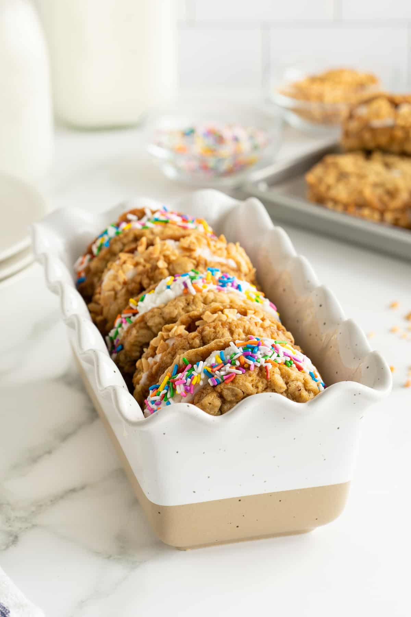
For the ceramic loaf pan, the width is 132 millimeters.
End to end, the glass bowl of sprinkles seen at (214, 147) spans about 125 millimeters.
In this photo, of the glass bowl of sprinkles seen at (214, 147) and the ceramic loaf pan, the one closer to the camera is the ceramic loaf pan.
